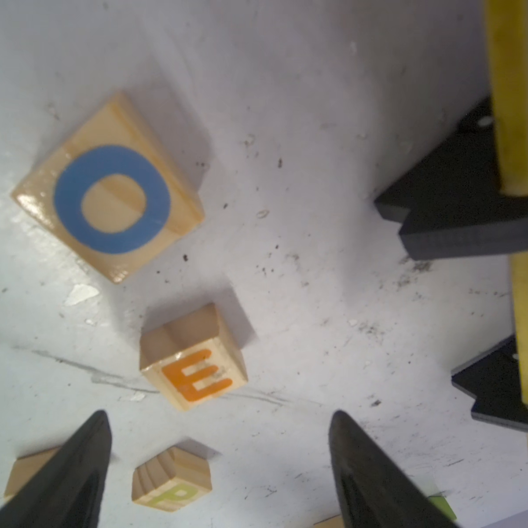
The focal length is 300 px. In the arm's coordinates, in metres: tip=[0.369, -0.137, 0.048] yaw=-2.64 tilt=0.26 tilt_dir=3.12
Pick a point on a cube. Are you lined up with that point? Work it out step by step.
Cube: pixel (170, 482)
Where the gripper would land: (214, 382)
Error right in the image: about -0.023 m
Error up in the image: about -0.069 m
Image right, in the arm's axes = (cos(yaw), sin(yaw)) = (cos(-2.64), sin(-2.64)) = (-0.877, -0.481)
Image up, in the arm's axes = (-sin(yaw), cos(yaw)) = (0.481, -0.877)
Move = error right * image right + error up * image up = -0.023 * (-0.877, -0.481) + (-0.069) * (0.481, -0.877) = (-0.013, 0.072) m
Target = tip + move = (0.369, -0.137) + (-0.013, 0.072) = (0.356, -0.065) m
Distance to move = sqrt((-0.013)^2 + 0.072^2) = 0.073 m
Lined up (within 0.02 m)? 0.073 >= 0.02, so no
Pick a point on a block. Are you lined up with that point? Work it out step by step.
Block: pixel (108, 193)
Where the gripper would land: (214, 382)
Error right in the image: about -0.022 m
Error up in the image: about 0.070 m
Image right, in the arm's axes = (cos(yaw), sin(yaw)) = (cos(-2.64), sin(-2.64)) = (-0.877, -0.481)
Image up, in the arm's axes = (-sin(yaw), cos(yaw)) = (0.481, -0.877)
Move = error right * image right + error up * image up = -0.022 * (-0.877, -0.481) + 0.070 * (0.481, -0.877) = (0.053, -0.051) m
Target = tip + move = (0.369, -0.137) + (0.053, -0.051) = (0.422, -0.188) m
Distance to move = sqrt(0.053^2 + (-0.051)^2) = 0.074 m
Lined up (within 0.02 m)? 0.074 >= 0.02, so no
